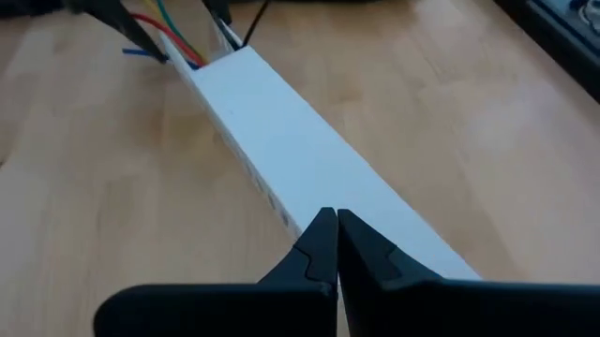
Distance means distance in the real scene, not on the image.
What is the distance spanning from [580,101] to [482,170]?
0.377 feet

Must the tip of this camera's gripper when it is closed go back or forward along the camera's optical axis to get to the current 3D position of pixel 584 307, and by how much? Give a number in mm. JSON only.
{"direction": "back", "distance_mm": 75}

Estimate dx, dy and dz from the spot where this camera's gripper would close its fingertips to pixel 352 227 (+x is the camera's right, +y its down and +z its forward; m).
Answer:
(0.004, -0.002, -0.023)

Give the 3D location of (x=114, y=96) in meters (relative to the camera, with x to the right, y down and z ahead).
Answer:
(-0.176, -0.069, 0.285)

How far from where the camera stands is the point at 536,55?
10.92 inches

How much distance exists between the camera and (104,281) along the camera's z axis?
0.193 metres

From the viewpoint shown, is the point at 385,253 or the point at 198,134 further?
the point at 198,134

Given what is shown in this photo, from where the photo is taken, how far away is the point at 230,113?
8.04 inches

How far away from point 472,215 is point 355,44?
20.1cm

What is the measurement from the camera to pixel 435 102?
25.9cm

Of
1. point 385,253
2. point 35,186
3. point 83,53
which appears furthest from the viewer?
point 83,53

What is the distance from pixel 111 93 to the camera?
0.946ft

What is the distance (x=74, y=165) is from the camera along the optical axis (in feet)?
0.795

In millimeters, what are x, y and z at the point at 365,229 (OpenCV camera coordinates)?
(18, 17, 85)

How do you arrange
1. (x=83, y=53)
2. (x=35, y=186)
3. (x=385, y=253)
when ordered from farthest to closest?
(x=83, y=53)
(x=35, y=186)
(x=385, y=253)

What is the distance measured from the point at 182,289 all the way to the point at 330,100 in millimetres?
249

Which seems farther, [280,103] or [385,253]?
[280,103]

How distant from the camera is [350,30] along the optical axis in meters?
0.323

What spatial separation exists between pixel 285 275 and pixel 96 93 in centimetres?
31.5

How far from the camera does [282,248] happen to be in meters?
0.198

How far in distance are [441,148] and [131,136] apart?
253 mm

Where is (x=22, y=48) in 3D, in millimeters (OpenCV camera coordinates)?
(-315, -137, 340)

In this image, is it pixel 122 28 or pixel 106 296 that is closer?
pixel 106 296

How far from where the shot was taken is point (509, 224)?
197 mm

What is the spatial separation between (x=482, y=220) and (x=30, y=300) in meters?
0.293

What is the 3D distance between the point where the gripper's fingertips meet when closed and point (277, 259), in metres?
0.098

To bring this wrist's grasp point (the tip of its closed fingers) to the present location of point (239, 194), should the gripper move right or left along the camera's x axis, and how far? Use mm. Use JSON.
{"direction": "left", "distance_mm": 56}
